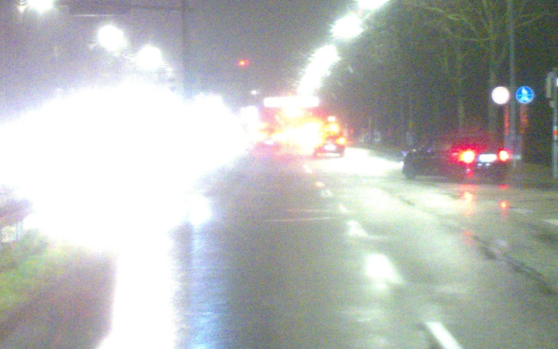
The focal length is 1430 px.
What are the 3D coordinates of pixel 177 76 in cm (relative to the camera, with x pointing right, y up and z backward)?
(-299, 285, -4216)

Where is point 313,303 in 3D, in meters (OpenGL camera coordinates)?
(0.31, -1.16, -12.95)

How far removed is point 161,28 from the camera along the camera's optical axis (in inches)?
1651

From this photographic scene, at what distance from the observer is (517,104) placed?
52680mm

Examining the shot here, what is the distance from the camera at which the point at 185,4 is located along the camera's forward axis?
4554 centimetres

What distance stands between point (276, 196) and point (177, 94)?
4177mm

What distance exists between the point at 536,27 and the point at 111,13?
16.2 m

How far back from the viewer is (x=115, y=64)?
138ft

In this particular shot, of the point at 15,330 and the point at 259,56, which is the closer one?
the point at 15,330

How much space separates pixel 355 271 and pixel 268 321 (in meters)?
4.12

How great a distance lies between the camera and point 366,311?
12.5m

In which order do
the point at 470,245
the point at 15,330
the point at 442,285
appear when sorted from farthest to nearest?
the point at 470,245, the point at 442,285, the point at 15,330

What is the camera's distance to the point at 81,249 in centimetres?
1571

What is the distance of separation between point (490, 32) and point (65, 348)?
48.7 meters

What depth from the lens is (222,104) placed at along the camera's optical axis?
139 ft

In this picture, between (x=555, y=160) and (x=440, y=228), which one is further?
(x=555, y=160)

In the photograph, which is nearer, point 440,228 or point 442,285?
point 442,285

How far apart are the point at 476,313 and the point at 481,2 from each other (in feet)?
162

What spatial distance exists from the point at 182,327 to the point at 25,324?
124 cm

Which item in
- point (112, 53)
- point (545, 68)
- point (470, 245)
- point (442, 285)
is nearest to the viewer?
point (442, 285)

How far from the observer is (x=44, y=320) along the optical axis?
1172cm

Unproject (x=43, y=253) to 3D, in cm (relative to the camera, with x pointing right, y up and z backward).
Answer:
(-247, -83, -1509)

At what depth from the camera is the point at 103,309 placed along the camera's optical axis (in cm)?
1243
